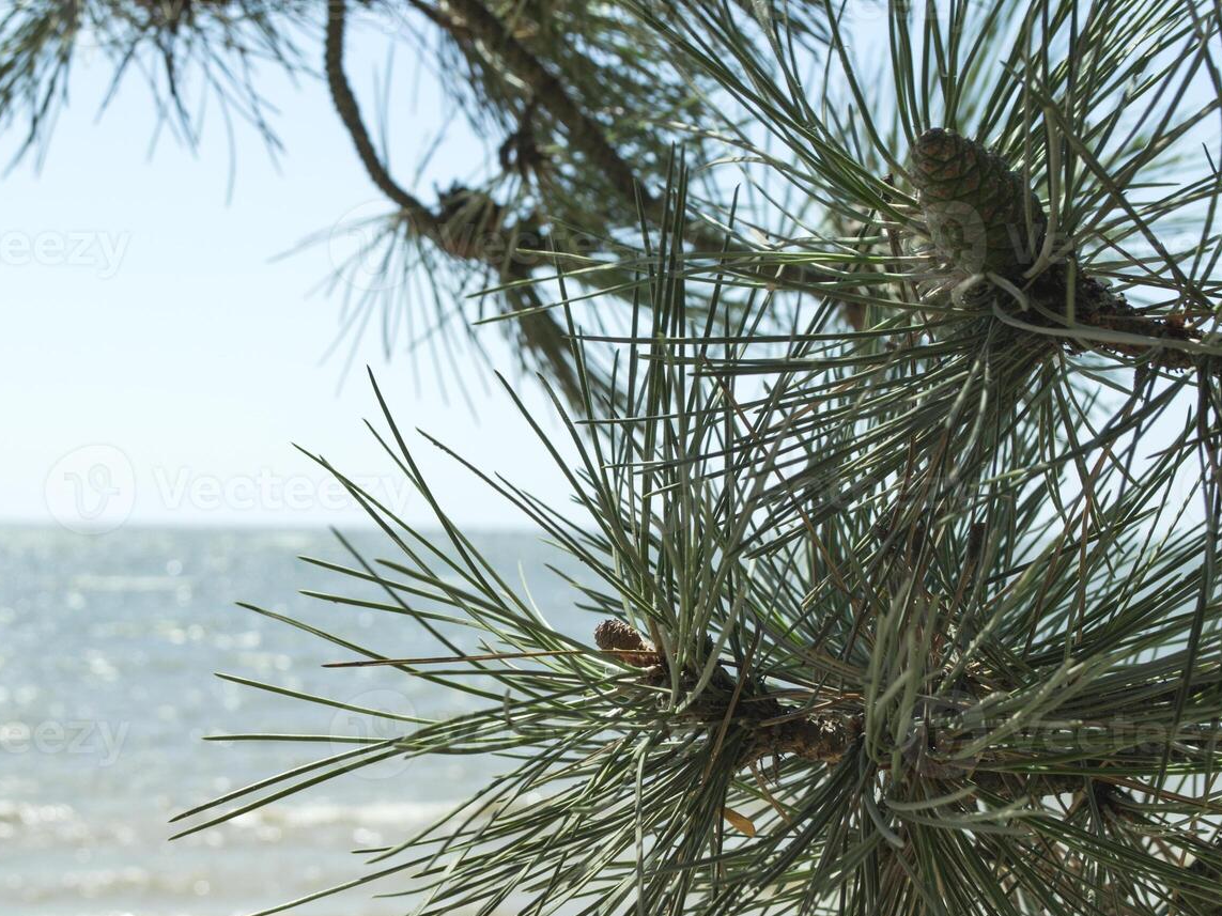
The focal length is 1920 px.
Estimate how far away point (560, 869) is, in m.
0.548
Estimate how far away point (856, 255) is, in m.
0.534
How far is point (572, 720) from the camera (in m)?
0.559
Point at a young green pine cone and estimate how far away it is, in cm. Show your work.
Location: (973, 204)
Edge pixels: (922, 136), (1022, 268)
Apparent size = √((1022 − 922)² + (268 − 136)²) = 166 px
Actual size ≈ 4.5 cm
Distance from the camera = focal length × actual size / apparent size = 1920 × 4.5 / 166 = 52.0 cm
